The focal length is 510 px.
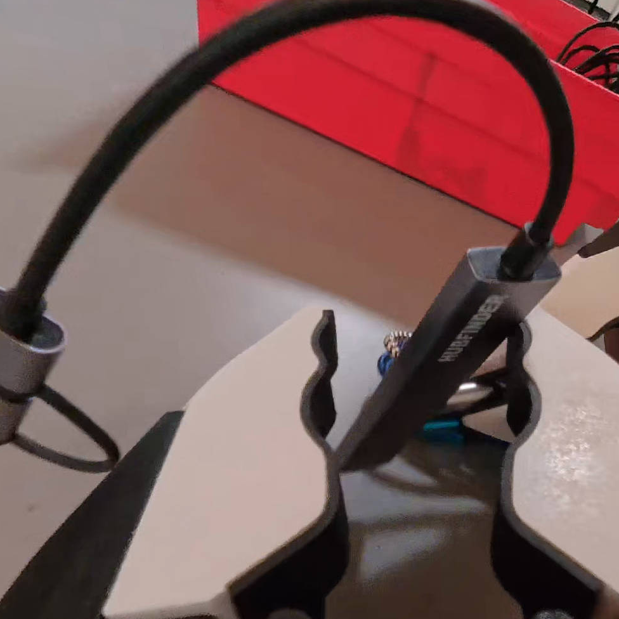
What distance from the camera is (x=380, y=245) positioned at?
290 mm

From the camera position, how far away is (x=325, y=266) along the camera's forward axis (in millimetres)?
268

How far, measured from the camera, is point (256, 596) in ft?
0.21

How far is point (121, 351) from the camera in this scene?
0.683 feet

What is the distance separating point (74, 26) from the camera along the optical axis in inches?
14.72

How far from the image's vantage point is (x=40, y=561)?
0.247 ft

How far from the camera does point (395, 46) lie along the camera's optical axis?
0.976 feet

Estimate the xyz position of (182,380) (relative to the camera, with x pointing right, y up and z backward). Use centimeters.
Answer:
(-4.2, -2.7, -20.3)

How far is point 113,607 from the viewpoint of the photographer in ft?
0.22

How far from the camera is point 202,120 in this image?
13.24 inches

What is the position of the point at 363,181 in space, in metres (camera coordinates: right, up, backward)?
(0.041, 0.080, -0.335)
